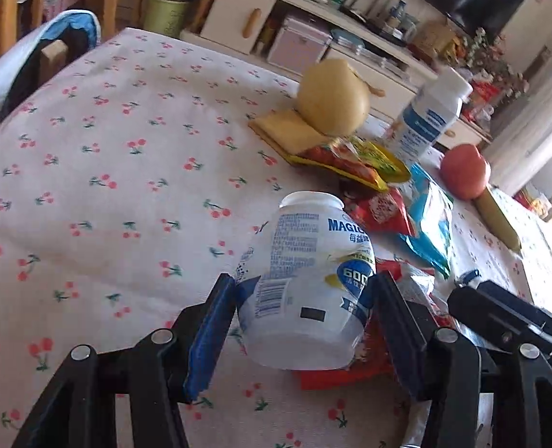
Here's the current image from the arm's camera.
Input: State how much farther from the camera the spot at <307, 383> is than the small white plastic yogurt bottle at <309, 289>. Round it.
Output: 3 cm
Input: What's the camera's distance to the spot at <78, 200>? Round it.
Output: 15 cm
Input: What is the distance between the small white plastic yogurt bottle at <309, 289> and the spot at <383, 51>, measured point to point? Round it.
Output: 147 cm
